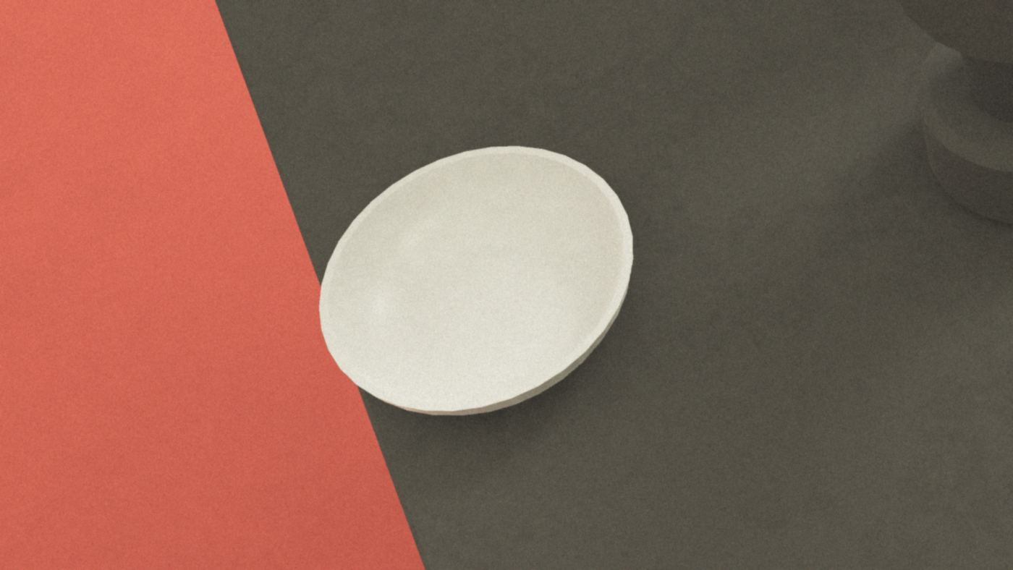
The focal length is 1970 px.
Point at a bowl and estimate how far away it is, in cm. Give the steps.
Position in the image: (477, 281)
Edges: (328, 349), (626, 214)
Size in pixels = √((626 − 328)² + (349 − 214)²) = 327 px
True size ≈ 10.9 cm
Depth = focal length × true size / size in pixels = 1970 × 10.9 / 327 = 65.7 cm
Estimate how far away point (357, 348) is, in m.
0.667
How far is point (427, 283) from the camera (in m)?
0.691
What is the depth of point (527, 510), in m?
0.628
